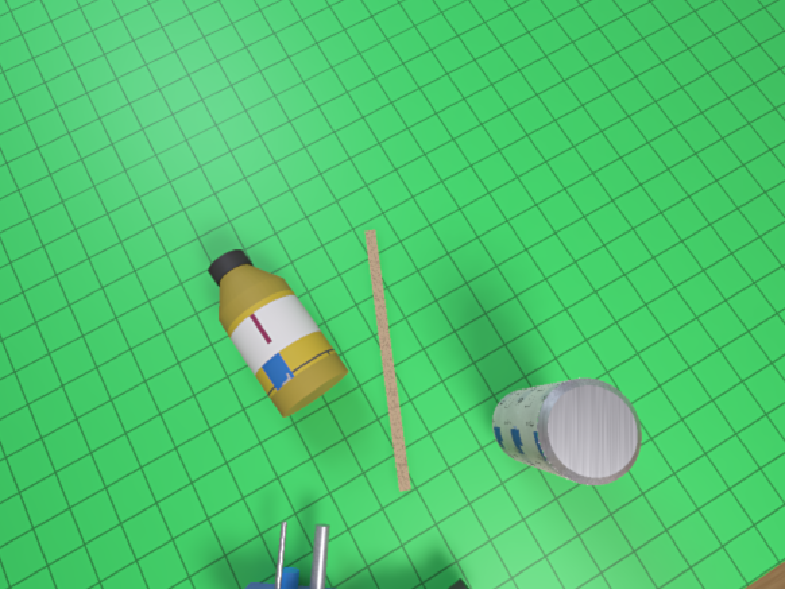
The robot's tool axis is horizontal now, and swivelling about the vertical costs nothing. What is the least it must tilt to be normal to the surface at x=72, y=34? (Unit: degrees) About 90 degrees
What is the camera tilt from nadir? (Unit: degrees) About 12 degrees
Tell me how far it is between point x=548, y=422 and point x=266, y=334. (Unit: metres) About 0.19 m
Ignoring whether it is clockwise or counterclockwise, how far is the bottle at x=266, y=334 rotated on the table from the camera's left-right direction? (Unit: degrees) About 54 degrees
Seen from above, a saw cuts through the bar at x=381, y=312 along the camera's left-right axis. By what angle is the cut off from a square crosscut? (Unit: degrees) About 9 degrees
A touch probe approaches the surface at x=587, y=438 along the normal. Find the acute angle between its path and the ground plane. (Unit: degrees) About 90 degrees
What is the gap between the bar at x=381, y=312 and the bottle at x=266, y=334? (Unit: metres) About 0.03 m
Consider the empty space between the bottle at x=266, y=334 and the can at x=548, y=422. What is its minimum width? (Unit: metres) About 0.11 m
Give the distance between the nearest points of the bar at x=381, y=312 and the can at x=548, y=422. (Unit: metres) About 0.07 m
